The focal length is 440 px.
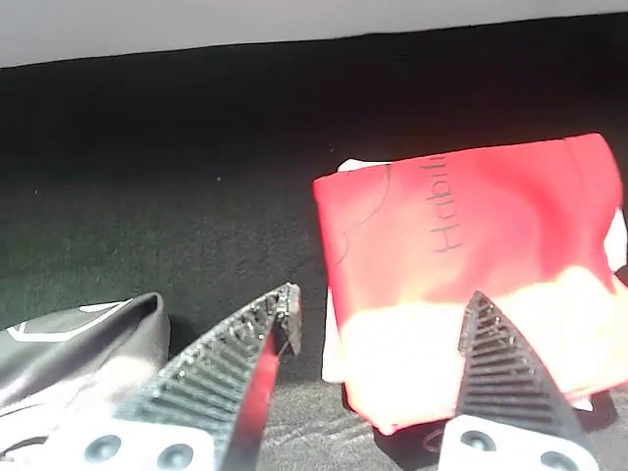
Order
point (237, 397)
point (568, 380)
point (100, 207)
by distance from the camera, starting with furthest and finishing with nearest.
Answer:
point (100, 207) → point (568, 380) → point (237, 397)

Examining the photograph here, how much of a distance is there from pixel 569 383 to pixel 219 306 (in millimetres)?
218

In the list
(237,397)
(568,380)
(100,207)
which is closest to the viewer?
(237,397)

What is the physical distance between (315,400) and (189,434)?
0.771ft

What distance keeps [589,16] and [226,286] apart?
0.373 meters

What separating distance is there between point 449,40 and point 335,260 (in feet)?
0.765

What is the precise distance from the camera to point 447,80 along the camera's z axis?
0.364m

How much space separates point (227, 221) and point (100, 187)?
0.106m

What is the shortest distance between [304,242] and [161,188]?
0.399 ft

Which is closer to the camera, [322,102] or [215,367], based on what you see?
[215,367]

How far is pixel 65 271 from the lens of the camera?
1.095 feet

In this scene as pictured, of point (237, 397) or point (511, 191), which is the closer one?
point (237, 397)

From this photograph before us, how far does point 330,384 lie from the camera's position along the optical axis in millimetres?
299

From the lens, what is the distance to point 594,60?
1.187 feet

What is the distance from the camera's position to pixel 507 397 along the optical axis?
0.086m

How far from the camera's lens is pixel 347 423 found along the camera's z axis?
0.956 feet

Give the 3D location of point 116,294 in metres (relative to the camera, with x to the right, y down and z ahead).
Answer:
(-0.141, 0.048, 0.326)

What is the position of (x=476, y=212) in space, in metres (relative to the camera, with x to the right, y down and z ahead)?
(0.097, -0.010, 0.261)

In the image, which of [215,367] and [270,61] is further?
[270,61]

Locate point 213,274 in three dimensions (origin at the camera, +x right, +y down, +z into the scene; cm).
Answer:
(-7.1, 3.3, 32.6)

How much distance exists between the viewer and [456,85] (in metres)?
0.362

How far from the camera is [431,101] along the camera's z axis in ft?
1.178

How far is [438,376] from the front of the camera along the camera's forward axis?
22.1 cm
